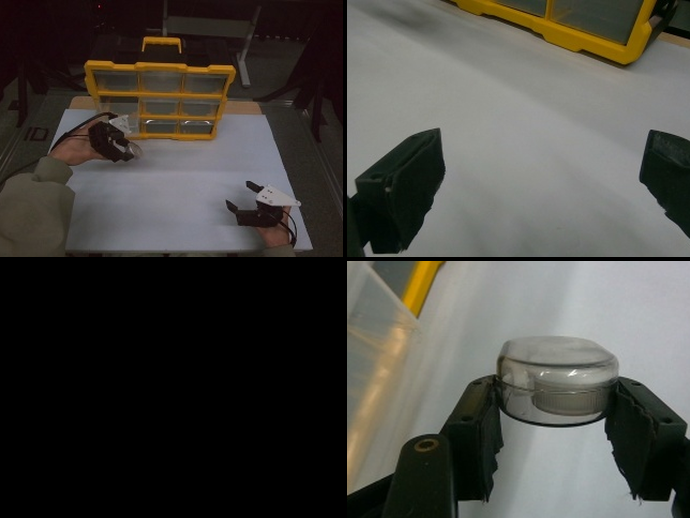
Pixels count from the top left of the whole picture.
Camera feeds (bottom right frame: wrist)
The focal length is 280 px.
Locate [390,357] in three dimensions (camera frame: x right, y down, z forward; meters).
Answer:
(-0.109, -0.028, 0.240)

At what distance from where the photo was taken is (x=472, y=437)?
7.4cm

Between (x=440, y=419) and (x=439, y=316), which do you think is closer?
(x=440, y=419)

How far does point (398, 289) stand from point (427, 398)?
98 mm

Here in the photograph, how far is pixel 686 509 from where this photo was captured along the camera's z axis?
65 millimetres

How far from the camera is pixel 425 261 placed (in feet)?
0.84

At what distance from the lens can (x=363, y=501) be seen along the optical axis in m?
0.06

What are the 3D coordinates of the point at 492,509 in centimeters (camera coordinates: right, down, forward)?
(-2.1, 9.9, 22.8)

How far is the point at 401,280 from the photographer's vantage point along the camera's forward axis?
24.3 centimetres

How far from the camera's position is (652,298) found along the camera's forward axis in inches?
9.99

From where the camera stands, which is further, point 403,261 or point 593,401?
point 403,261

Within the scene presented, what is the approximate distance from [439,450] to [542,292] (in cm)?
22.8

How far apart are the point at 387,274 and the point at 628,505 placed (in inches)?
10.84

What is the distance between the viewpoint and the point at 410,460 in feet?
0.21

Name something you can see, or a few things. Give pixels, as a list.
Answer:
- small clear plastic bin (555, 380)

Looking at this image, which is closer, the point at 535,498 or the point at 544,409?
the point at 544,409

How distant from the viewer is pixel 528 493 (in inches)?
8.96

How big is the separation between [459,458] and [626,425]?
52 mm
